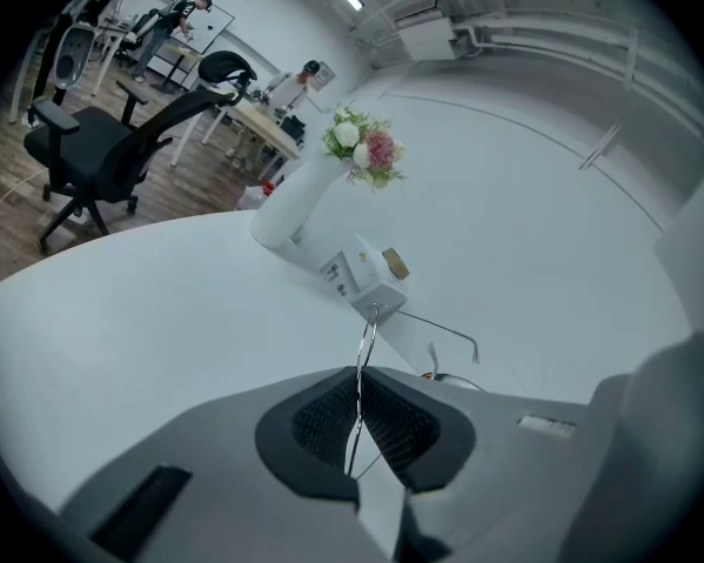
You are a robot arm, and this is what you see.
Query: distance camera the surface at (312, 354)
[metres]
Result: 0.31 m
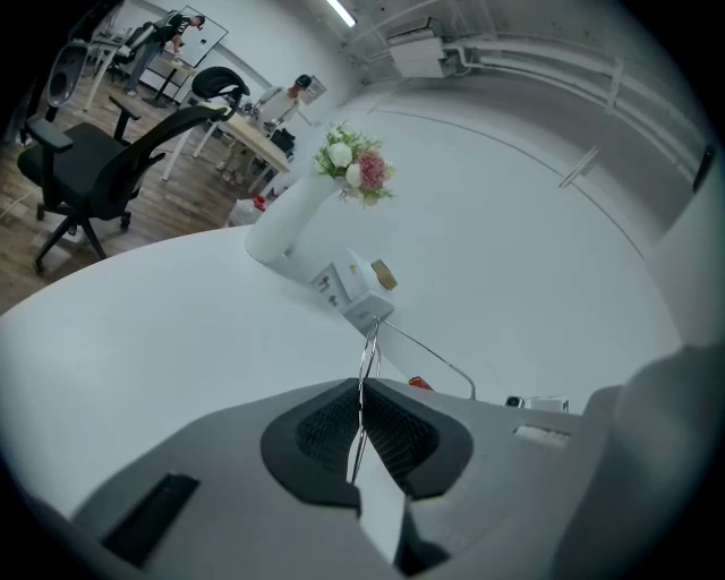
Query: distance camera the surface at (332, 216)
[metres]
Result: 1.46 m
